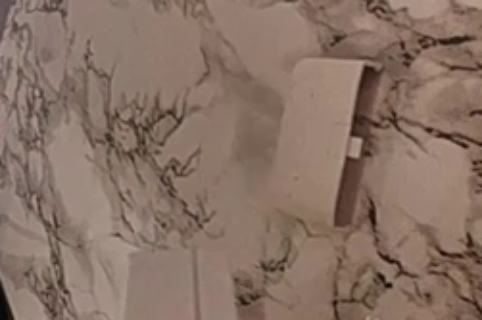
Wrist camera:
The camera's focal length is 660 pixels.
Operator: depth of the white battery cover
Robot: I'd estimate 20.8 cm.
